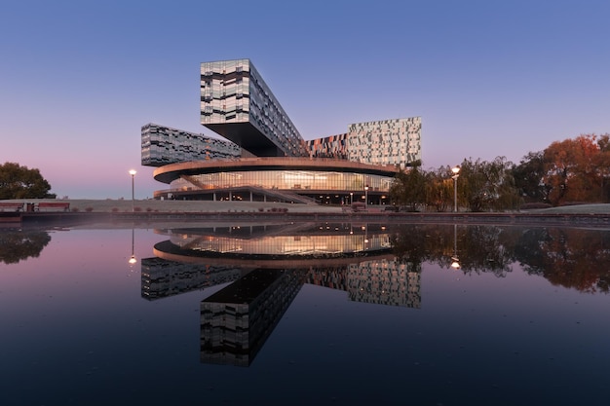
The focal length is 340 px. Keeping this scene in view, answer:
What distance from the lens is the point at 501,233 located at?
77.3 feet

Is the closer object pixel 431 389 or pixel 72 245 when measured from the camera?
pixel 431 389

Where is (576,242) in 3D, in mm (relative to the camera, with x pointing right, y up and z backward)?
(13896, -2046, -17531)

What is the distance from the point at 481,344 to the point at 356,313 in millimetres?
2301

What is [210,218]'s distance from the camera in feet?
136

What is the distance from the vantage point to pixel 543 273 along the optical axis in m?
10.5

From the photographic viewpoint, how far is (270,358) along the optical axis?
4676 millimetres

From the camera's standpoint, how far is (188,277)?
31.2 feet

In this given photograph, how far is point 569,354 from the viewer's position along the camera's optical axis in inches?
191

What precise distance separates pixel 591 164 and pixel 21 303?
85.6 meters

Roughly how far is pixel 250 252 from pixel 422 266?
6801 mm

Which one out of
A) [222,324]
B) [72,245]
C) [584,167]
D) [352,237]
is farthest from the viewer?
[584,167]

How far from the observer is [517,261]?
12.4 metres

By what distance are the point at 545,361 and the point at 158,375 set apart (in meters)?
5.08

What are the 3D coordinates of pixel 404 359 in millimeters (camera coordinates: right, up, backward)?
(1361, -2137, -4664)

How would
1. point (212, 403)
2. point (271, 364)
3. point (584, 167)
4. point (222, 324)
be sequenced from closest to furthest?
point (212, 403)
point (271, 364)
point (222, 324)
point (584, 167)

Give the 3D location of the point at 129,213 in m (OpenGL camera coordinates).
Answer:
(-21.64, -1.32, -42.12)

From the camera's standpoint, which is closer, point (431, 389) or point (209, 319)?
point (431, 389)

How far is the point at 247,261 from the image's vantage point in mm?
12109

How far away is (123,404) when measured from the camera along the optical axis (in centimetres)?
362

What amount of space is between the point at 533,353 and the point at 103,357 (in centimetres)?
604

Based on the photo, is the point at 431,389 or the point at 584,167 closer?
the point at 431,389

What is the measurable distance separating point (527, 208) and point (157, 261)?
76.7 meters
